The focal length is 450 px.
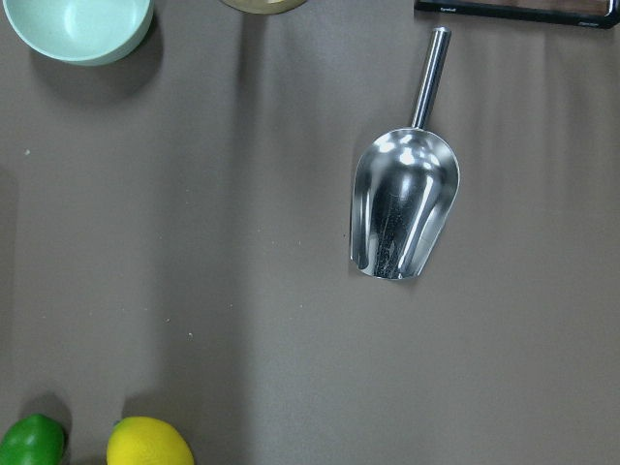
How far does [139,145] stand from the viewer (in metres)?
0.457

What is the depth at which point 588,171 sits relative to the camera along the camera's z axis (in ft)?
1.532

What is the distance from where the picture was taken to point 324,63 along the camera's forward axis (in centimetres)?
46.4

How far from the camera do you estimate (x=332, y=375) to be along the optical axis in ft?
1.487

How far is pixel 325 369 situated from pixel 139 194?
0.259 meters

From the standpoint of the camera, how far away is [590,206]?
0.466m

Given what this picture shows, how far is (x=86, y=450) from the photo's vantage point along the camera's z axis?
1.459 feet

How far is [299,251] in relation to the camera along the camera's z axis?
45.7 centimetres

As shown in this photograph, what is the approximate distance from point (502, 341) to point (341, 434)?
189 mm

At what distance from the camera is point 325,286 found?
17.96 inches

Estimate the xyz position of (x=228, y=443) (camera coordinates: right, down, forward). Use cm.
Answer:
(-8.3, 21.3, 44.9)

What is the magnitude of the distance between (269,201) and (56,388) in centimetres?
28.4

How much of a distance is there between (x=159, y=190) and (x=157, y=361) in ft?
0.567

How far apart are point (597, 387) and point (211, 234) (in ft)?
1.396

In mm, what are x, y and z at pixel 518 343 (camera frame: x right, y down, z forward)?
(213, 115, 459)

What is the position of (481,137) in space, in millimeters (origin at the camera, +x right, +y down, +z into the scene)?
(177, -98, 466)

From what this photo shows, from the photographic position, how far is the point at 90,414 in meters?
0.446

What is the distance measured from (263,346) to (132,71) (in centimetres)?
31.2
